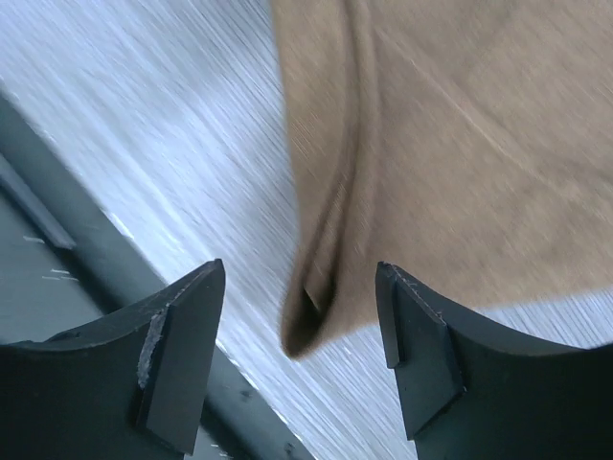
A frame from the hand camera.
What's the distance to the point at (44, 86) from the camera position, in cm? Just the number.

19.6

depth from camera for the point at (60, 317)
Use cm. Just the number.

21.6

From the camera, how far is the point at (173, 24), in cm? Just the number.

19.0

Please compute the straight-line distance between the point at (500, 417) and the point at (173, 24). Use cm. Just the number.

21.3

